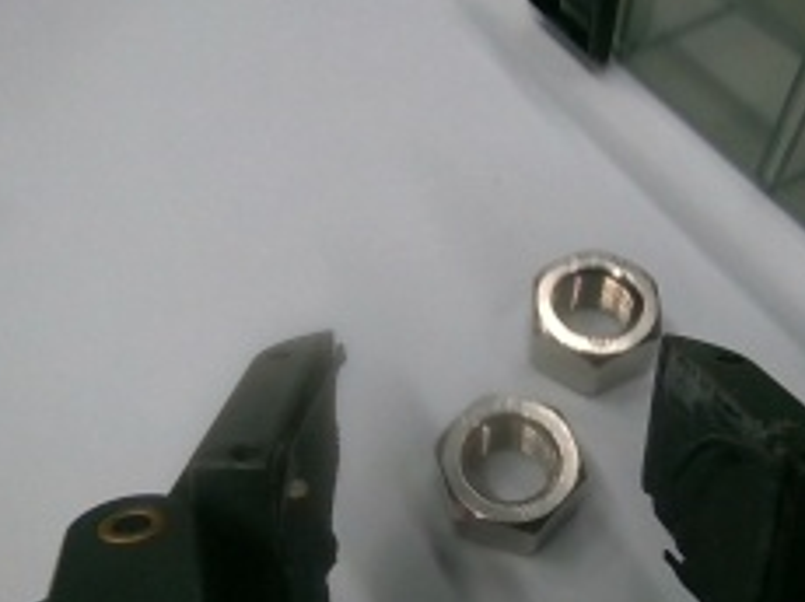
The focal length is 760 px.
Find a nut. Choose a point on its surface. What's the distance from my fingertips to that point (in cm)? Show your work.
Where the fingertips would meet: at (478, 404), depth: about 11.2 cm
Nut: at (596, 309), depth: about 13.7 cm
Forward = object depth - fingertip depth = 13.7 - 11.2 = 2.5 cm
Right of the fingertips: about 2.3 cm
Down from the fingertips: about -1.6 cm
Total distance = sqrt(forward^2 + right^2 + down^2) = sqrt(2.5^2 + 2.3^2 + (-1.6)^2) = 3.8 cm
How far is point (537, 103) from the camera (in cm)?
16.9
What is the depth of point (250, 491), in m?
0.07
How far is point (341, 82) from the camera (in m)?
0.18
